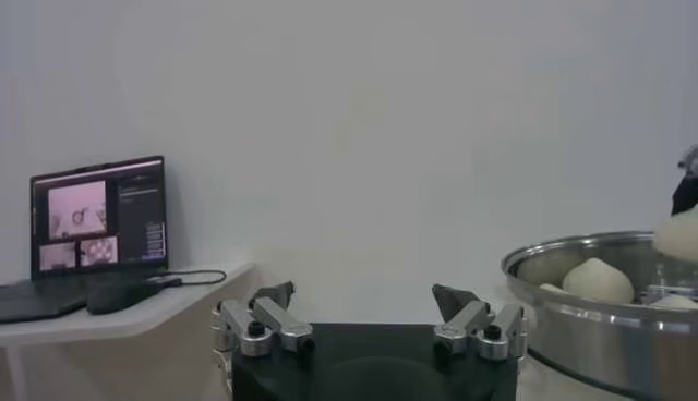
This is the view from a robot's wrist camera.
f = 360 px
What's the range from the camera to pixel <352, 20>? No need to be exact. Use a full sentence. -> Along the camera's viewing axis, pixel <352, 20> is 746 mm out.
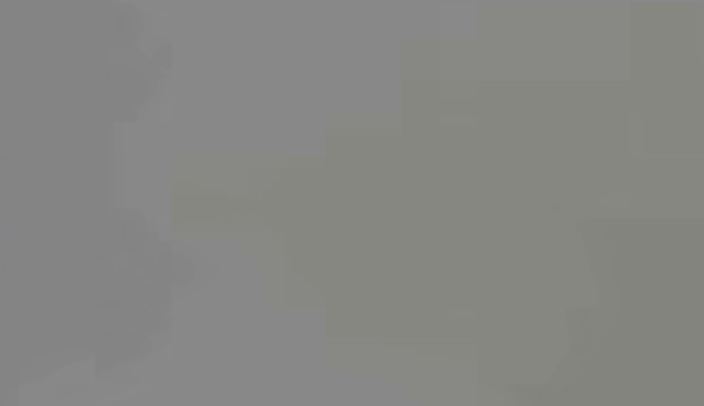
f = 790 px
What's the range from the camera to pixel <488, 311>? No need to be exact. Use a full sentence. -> Along the camera's viewing axis, pixel <488, 311> is 612 mm out.
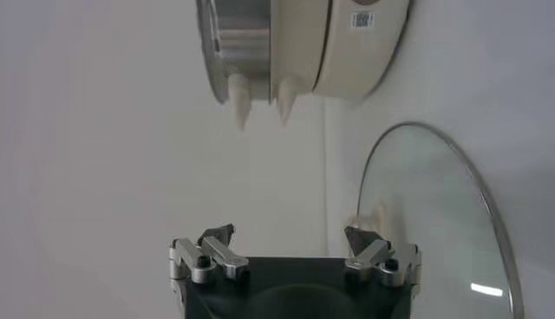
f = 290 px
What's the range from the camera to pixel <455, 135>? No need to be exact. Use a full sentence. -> Along the camera's viewing axis, pixel <455, 135> is 251 mm out.
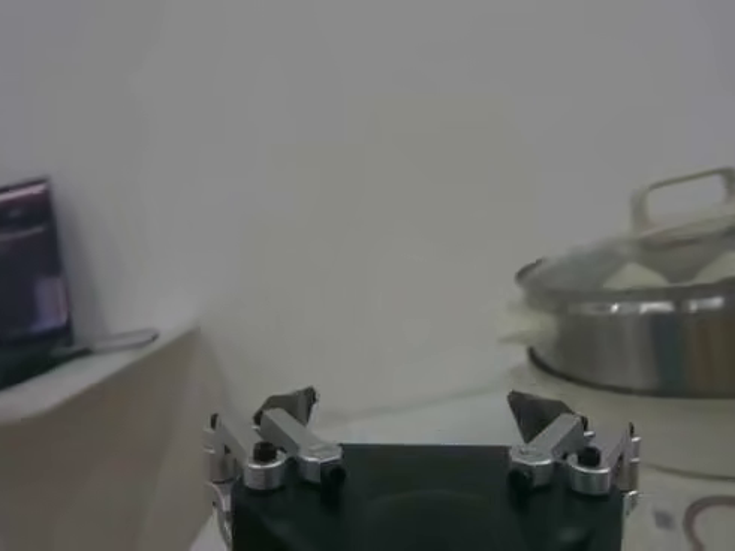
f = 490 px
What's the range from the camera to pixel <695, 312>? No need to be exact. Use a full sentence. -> Along the camera's viewing axis, pixel <695, 312> is 282 mm out.
